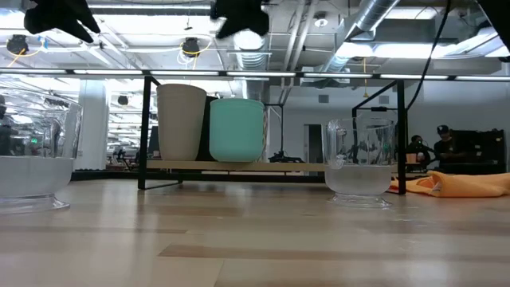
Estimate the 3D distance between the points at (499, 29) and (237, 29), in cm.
39.6
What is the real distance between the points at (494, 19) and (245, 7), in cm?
37.8
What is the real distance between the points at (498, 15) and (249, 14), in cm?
37.0
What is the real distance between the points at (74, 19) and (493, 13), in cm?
69.7
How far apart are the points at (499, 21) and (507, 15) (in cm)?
1.3
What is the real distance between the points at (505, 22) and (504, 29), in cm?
0.9
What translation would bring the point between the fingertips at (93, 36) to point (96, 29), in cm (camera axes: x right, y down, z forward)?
1.3, -0.7, -1.1
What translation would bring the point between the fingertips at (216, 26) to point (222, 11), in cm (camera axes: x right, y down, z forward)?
1.3, -0.7, -2.8
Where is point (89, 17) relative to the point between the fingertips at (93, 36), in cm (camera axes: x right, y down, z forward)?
0.5, -2.5, -2.0
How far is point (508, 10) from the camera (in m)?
0.371
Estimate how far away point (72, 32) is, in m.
0.467
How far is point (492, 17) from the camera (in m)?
0.392
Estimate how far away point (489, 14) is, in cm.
39.5
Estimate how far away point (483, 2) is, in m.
0.395
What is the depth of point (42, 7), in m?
0.450
